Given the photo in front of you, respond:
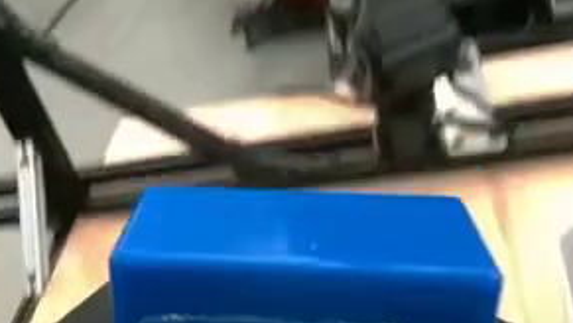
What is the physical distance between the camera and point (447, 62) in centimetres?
56.0

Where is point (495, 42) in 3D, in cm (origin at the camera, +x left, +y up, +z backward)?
(-66.5, 38.7, -217.3)

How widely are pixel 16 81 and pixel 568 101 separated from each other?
520mm

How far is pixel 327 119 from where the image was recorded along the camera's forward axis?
708mm

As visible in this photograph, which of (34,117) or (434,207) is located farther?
(34,117)

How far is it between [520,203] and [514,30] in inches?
70.61

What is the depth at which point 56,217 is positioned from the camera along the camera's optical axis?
0.67 metres

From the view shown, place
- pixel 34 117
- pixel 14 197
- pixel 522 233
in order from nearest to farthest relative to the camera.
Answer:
pixel 522 233
pixel 34 117
pixel 14 197

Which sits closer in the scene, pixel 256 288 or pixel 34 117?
pixel 256 288

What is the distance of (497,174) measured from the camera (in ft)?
1.97

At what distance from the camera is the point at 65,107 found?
8.677 feet

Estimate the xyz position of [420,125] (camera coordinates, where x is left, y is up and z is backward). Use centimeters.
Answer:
(-11.8, 3.3, -59.9)

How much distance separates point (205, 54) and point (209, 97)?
1.293 feet

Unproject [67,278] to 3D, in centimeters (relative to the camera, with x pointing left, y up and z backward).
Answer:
(21.9, -11.7, -60.8)

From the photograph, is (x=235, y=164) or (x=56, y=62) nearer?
(x=56, y=62)

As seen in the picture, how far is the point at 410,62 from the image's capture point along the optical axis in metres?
0.55

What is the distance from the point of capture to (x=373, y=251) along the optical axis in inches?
2.52

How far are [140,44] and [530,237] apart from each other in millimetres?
2752

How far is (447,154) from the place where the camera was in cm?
60.6

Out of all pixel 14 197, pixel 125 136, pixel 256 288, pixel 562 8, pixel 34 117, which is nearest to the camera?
pixel 256 288

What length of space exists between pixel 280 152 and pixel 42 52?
256 mm

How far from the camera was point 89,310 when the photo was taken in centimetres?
7.7

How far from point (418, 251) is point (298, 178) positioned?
0.57m
